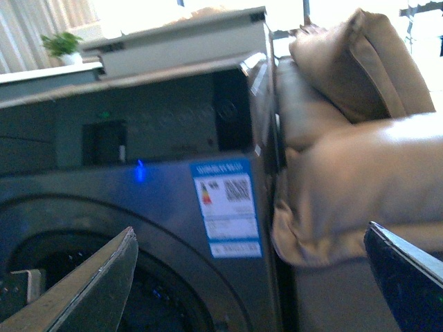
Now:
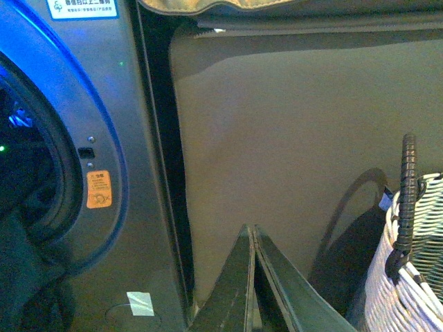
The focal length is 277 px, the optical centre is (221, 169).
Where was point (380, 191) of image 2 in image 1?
out of view
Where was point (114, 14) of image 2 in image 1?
[260, 256]
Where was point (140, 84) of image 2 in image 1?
[272, 289]
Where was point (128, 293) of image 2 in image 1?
out of view
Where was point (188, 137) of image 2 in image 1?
[307, 316]
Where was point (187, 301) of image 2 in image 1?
out of view
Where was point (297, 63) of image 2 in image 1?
hidden
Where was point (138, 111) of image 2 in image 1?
[269, 306]
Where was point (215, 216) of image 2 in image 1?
out of view
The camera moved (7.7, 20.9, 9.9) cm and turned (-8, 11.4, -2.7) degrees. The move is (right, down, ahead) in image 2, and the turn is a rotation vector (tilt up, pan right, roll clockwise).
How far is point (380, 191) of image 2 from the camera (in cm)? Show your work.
Match in image 1: out of view, so can't triangulate
Depth ≈ 39.3 cm
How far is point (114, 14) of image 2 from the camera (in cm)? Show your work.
Match in image 1: (260, 256)
Lens distortion: small
Corrected for the turn = (260, 256) rotated by (8, -11.4, 2.7) degrees = (201, 215)
Shift in y = 215 − 14 = 201 px
Pixels from centre = 215 − 169 = 46 px
Depth = (focal length × move down − pixels from centre × move ahead) ÷ shift = (277 × 20.9 − 46 × 9.9) ÷ 201 = (5789.3 − 455.4) ÷ 201 = 5333.9 ÷ 201 = 26.5 cm
